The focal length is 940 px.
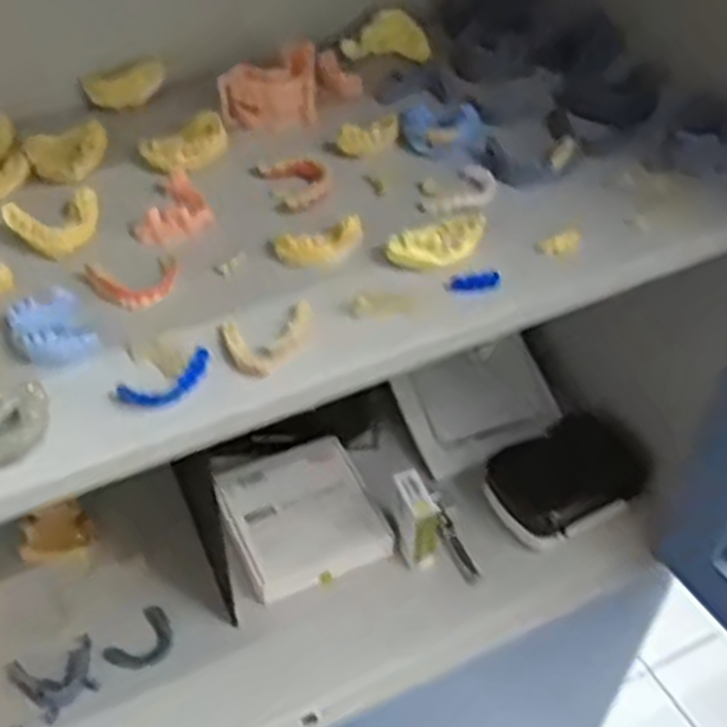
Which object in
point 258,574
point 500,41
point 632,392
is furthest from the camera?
point 632,392

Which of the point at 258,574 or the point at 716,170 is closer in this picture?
the point at 716,170

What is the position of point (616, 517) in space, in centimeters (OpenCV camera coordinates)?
(24.5, 15.0, 91.2)

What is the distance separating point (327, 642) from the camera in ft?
2.827

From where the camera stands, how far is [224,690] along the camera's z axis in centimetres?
83.9

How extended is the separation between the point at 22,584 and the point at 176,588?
148 mm

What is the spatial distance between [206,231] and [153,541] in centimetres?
34.8

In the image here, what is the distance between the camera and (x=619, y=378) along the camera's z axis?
3.161 feet

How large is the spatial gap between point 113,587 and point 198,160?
0.423 m

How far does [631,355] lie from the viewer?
3.083 feet

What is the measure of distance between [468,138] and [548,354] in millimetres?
364

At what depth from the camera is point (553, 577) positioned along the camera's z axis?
2.934ft

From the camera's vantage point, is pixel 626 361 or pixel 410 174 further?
pixel 626 361

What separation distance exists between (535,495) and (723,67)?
16.16 inches

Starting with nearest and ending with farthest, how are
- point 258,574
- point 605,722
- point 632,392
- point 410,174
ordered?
point 410,174 < point 258,574 < point 632,392 < point 605,722

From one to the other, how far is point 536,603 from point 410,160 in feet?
1.467

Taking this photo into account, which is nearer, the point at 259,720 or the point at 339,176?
the point at 339,176

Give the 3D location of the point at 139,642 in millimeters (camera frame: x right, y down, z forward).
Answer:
(-204, 254, 838)

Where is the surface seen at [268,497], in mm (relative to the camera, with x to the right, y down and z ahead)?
(-93, 131, 908)

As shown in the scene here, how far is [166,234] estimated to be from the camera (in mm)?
623

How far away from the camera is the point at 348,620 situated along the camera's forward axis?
2.842ft

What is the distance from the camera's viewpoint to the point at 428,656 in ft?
2.851

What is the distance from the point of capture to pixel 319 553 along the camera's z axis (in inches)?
34.63
